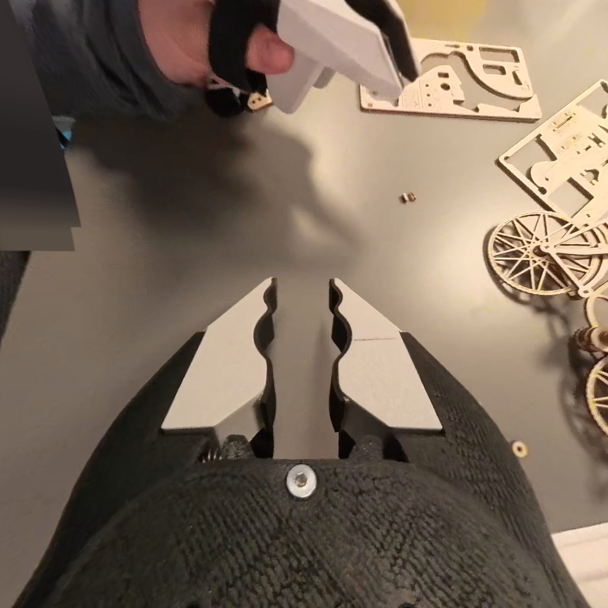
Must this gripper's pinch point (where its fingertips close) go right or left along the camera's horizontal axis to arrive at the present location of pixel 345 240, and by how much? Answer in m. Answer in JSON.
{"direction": "right", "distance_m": 0.031}

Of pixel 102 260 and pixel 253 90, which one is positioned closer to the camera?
pixel 253 90

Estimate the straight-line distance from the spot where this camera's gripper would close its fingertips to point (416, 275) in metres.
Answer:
0.091

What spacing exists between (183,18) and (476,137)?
0.235 m

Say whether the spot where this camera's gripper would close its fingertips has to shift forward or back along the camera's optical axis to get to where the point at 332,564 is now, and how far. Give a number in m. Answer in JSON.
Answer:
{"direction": "back", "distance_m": 0.113}

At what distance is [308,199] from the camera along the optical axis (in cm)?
19.8

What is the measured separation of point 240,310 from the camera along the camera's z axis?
107mm

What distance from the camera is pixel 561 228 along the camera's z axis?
18.6 cm

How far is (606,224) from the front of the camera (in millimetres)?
179

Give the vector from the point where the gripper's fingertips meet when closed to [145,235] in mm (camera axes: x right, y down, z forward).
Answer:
(-113, -36, 29)

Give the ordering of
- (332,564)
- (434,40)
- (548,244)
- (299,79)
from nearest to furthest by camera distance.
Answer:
(332,564) → (299,79) → (548,244) → (434,40)

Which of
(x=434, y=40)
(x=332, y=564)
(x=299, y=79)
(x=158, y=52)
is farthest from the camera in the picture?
(x=434, y=40)

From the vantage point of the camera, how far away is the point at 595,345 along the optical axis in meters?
0.164

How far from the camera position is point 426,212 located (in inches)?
7.97

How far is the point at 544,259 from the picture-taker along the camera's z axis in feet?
0.603

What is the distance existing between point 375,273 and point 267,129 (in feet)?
0.490

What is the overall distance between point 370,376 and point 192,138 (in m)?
0.228

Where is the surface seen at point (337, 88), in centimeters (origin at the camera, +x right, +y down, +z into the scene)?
(3.0, -19.2, 22.8)

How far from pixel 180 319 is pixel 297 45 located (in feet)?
0.525

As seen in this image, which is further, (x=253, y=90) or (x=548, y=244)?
(x=548, y=244)

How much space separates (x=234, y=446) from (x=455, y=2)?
444mm

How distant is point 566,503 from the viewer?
15.6 centimetres

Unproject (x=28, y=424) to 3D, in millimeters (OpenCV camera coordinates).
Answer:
(-159, 70, 148)

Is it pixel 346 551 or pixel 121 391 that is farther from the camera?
pixel 121 391

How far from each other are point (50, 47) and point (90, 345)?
7.54 inches

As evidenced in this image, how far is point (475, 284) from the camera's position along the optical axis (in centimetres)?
19.0

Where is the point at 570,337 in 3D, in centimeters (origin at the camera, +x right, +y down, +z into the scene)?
(19.2, 2.4, 18.4)
